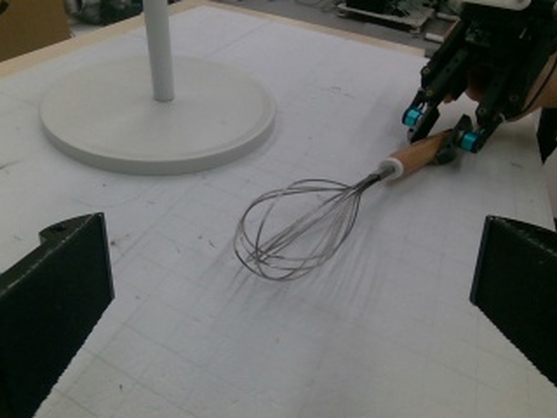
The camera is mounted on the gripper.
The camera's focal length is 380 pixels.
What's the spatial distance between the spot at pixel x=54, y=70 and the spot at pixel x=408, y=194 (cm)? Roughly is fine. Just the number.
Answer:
38
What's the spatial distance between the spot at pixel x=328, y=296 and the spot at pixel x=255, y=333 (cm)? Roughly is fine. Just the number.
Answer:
5
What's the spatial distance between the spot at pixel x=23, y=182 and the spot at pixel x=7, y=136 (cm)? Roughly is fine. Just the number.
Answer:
7
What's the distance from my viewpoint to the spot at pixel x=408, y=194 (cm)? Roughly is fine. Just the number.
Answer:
30
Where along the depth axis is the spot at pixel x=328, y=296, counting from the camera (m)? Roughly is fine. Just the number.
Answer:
0.22
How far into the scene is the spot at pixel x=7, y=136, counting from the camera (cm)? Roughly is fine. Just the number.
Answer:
29
